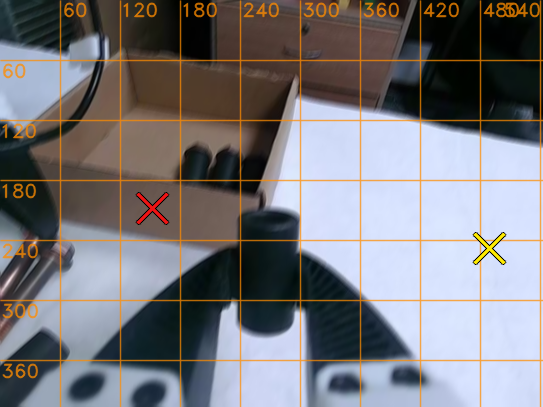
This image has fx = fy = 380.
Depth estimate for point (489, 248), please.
About 28.0 cm
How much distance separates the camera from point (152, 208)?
About 23.2 cm
